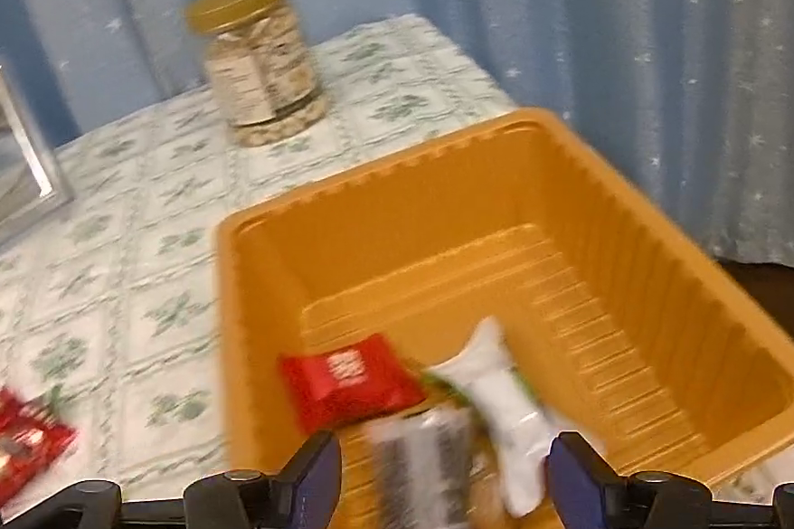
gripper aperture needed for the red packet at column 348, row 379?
~3.8 cm
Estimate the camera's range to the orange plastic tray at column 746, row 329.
~24.1 cm
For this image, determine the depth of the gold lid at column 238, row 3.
~52.0 cm
